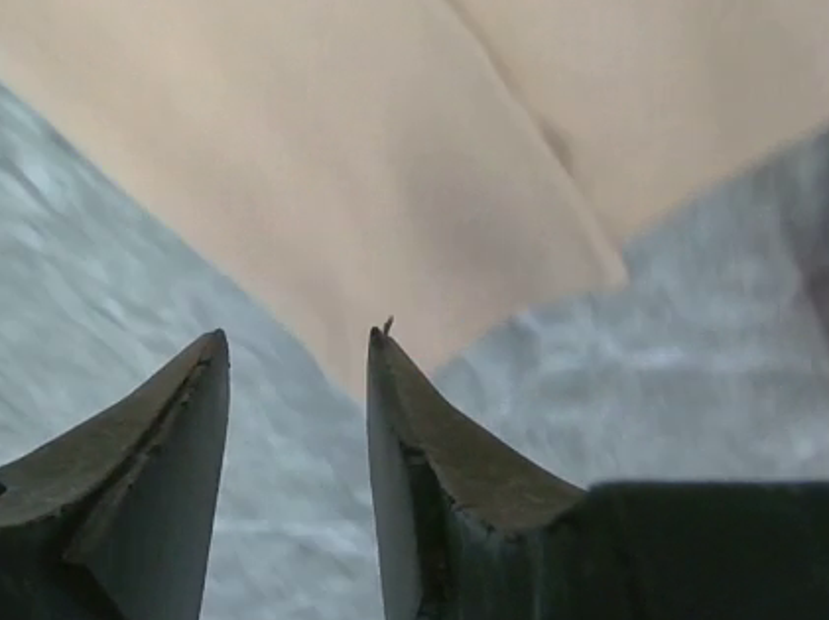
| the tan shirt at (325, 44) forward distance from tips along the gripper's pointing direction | 0.121 metres |
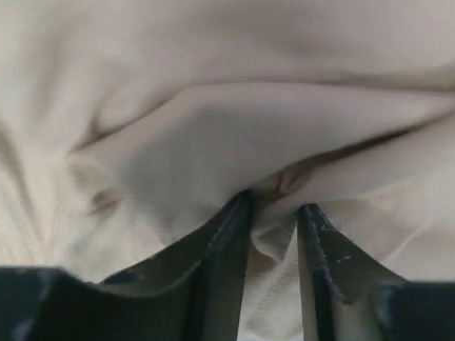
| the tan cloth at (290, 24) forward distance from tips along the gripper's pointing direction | 0.038 metres |
